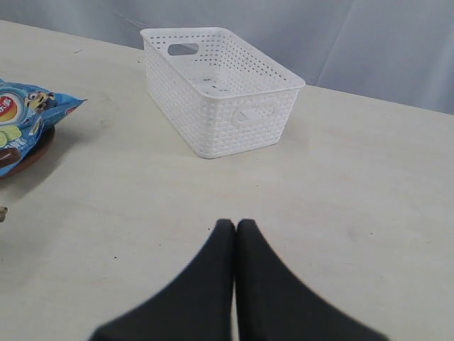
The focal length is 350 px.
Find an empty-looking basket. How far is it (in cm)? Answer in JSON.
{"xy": [213, 117], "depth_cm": 38.4}
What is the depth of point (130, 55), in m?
0.64
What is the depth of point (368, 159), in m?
0.49
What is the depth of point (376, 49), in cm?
96.1
